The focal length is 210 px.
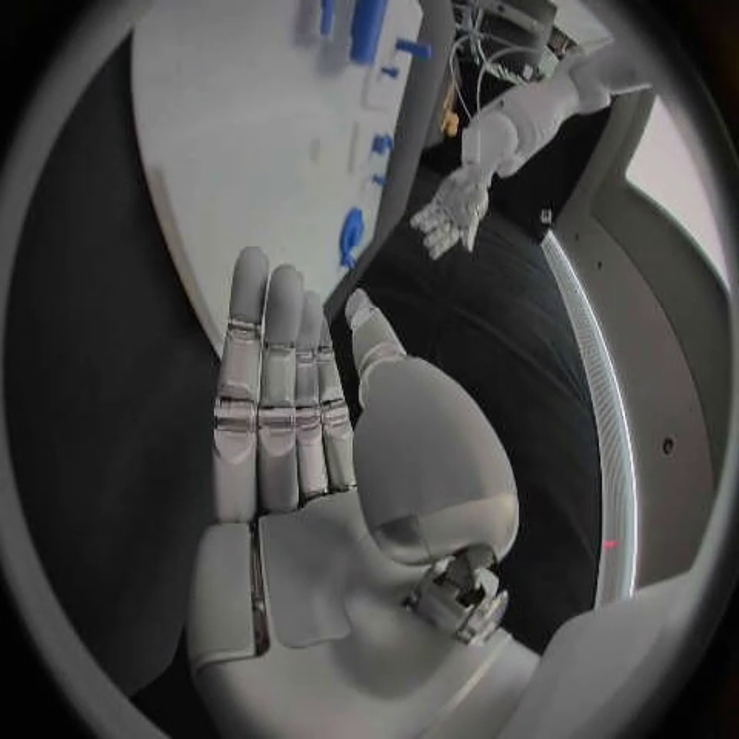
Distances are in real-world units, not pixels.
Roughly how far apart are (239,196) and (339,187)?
15.7 centimetres

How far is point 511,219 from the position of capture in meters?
2.22

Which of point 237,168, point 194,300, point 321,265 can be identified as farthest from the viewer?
point 321,265

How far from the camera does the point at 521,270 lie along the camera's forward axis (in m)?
1.56

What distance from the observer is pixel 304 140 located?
0.13 meters

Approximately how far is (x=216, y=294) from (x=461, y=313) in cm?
108.8

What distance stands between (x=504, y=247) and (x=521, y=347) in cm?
110.4

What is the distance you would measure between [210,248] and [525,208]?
351.7cm

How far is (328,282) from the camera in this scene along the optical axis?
339 millimetres

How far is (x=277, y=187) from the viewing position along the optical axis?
134 millimetres

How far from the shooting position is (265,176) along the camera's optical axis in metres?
0.12

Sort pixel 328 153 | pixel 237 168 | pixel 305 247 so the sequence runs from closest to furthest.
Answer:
pixel 237 168 → pixel 328 153 → pixel 305 247

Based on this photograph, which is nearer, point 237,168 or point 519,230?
point 237,168

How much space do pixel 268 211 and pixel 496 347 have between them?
1.20 m

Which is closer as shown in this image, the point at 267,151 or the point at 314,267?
the point at 267,151

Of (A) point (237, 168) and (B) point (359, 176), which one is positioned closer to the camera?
(A) point (237, 168)

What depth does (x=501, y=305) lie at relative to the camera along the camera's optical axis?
3.913 feet

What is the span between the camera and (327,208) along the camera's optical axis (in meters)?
0.22

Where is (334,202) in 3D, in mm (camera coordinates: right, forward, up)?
(-36, 232, 171)

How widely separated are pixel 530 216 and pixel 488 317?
241.6 centimetres

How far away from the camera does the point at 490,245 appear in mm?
1545

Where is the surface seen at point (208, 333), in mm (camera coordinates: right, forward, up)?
(-123, 138, 23)

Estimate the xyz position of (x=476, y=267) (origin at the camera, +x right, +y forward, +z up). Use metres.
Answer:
(0.808, 1.287, 0.584)
